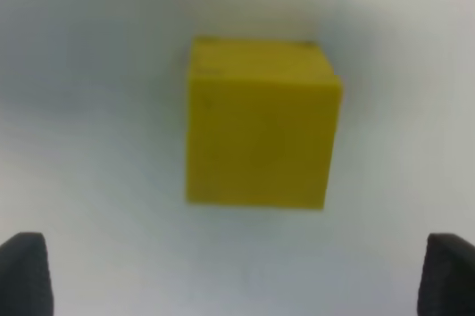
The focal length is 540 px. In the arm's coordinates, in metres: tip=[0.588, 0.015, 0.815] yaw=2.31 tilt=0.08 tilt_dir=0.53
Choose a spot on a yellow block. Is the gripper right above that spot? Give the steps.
Yellow block: pixel (260, 121)
Where the gripper would land: (238, 191)
Error right in the picture ≈ 0.005 m
Error up in the picture ≈ 0.021 m
Picture right, in the arm's axes = (cos(yaw), sin(yaw)) = (cos(2.31), sin(2.31)) = (-0.674, 0.739)
Picture up, in the arm's axes = (-sin(yaw), cos(yaw)) = (-0.739, -0.674)
Move = error right × picture right + error up × picture up = 0.005 × (-0.674, 0.739) + 0.021 × (-0.739, -0.674) = (-0.019, -0.010) m
Target = tip + move = (0.588, 0.015) + (-0.019, -0.010) = (0.569, 0.005) m
Distance to move = √((-0.019)² + (-0.010)²) = 0.021 m
Lined up (within 0.02 m)? 0.021 ≥ 0.02, so no
